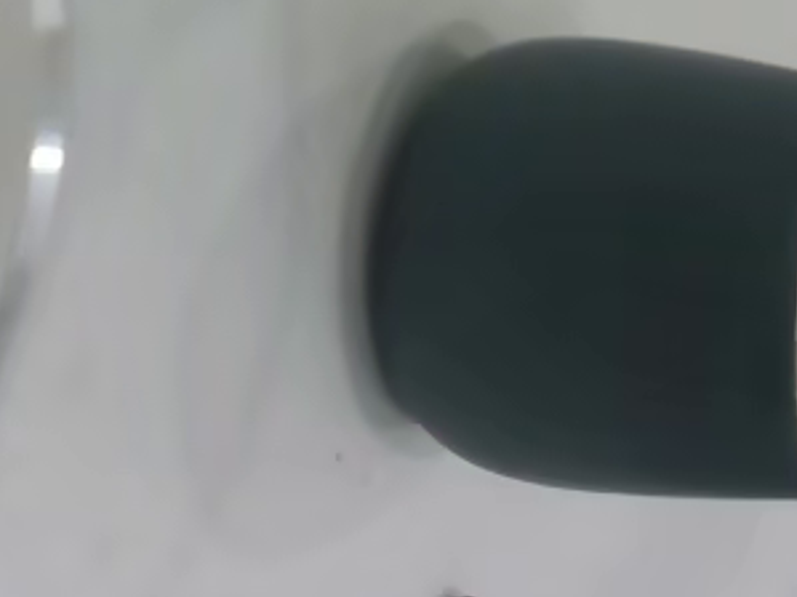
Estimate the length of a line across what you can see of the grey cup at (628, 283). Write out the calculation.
Physical size ≈ 8.9 cm
Edge pixels: (602, 492), (658, 47)
Size in the image = √((658 − 602)² + (492 − 47)²) = 449 px
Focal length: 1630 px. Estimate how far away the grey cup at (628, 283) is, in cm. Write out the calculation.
Distance from the camera = focal length × physical size / size in the image = 1630 × 8.9 / 449 = 32.3 cm
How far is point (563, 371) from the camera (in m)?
0.30
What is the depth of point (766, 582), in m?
0.61
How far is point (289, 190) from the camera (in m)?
0.30
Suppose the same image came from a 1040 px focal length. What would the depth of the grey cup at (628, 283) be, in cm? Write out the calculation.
Distance from the camera = focal length × physical size / size in the image = 1040 × 8.9 / 449 = 20.6 cm
